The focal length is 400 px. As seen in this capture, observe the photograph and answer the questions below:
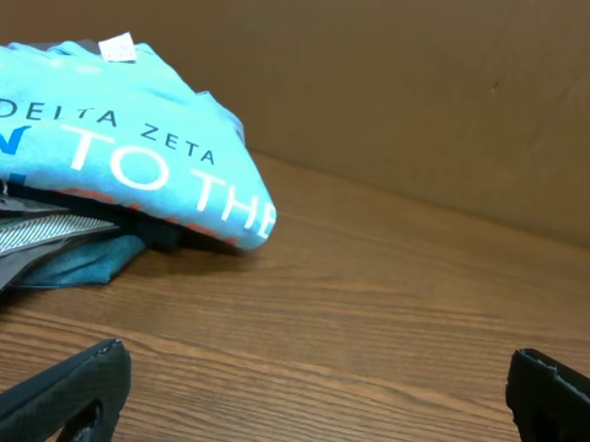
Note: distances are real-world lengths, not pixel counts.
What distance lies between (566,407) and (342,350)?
0.266 m

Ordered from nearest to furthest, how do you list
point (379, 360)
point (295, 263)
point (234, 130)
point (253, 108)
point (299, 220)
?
point (379, 360) < point (234, 130) < point (295, 263) < point (299, 220) < point (253, 108)

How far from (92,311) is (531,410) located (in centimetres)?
28.7

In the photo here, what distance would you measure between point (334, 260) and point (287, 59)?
0.284m

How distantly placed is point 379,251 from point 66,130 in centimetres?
33.7

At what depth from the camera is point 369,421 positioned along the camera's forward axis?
277 millimetres

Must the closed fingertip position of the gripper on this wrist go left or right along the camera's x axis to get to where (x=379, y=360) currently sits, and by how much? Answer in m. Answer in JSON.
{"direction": "right", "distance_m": 0.065}

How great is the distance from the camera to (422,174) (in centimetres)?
61.8

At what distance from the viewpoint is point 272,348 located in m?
0.309

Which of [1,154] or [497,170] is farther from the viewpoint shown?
[497,170]

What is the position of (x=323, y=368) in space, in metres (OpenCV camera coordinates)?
(0.023, 0.114, 0.305)

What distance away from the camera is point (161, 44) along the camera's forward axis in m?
0.536

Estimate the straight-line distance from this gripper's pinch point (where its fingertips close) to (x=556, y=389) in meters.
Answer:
0.050

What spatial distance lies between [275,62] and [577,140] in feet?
1.507

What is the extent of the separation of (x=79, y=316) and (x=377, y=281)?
0.275 metres

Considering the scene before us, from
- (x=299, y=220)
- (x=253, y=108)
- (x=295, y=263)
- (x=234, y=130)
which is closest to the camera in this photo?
(x=234, y=130)

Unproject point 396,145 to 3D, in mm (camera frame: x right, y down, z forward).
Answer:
(153, -114, 592)

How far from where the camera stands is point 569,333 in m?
0.443

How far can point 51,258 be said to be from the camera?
0.286 m

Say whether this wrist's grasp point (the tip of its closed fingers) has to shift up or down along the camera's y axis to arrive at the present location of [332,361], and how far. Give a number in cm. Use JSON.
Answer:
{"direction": "down", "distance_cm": 7.7}

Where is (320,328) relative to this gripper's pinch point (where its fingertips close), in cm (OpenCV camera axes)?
(1.6, 5.8, 24.6)

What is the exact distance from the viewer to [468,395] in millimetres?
320

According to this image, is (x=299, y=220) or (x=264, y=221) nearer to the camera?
(x=264, y=221)

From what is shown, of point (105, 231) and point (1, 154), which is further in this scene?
point (105, 231)

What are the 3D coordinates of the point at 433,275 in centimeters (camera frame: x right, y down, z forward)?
(16.5, 6.5, 46.4)

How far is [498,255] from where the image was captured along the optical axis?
556 millimetres

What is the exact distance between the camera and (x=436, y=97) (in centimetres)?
54.6
